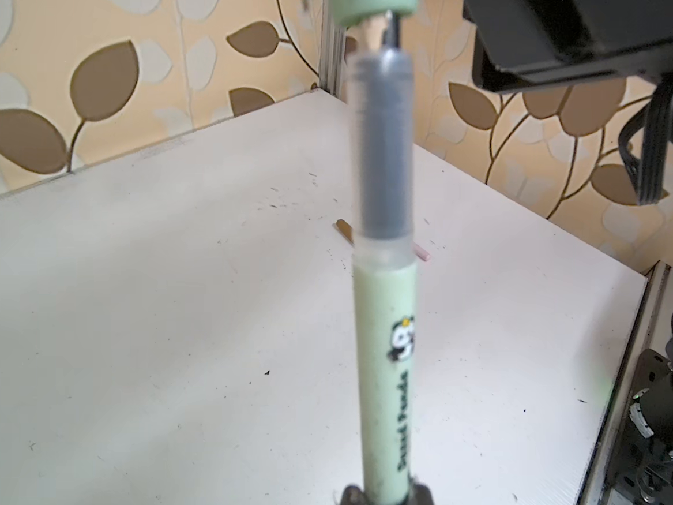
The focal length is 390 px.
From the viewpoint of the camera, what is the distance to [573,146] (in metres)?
0.60

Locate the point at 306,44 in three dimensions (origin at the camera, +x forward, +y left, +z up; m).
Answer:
(0.800, 0.050, 0.373)

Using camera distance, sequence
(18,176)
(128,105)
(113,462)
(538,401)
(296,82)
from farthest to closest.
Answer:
(296,82)
(128,105)
(18,176)
(538,401)
(113,462)

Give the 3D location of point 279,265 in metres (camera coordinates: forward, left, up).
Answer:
(0.490, 0.066, -0.017)

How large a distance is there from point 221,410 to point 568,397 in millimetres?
361

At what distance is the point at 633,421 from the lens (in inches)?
14.10

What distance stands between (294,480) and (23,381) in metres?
0.25

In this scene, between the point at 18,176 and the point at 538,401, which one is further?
the point at 18,176

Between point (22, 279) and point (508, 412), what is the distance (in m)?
0.53

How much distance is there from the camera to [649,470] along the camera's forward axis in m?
0.32

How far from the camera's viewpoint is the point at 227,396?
0.37 meters

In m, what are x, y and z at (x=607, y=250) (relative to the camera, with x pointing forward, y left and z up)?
(0.620, -0.476, 0.003)

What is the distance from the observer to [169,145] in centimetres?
64.3

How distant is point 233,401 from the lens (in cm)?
36.5

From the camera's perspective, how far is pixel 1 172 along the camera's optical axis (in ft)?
1.79

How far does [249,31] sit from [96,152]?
0.30 m

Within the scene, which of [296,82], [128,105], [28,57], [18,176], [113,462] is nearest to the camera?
[113,462]

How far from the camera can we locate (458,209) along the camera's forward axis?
0.60 meters

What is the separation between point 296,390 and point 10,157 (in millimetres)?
460

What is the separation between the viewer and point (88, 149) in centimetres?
60.4

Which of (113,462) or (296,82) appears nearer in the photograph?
(113,462)

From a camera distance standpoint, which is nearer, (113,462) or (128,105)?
(113,462)

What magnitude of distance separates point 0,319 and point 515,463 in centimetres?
51.2
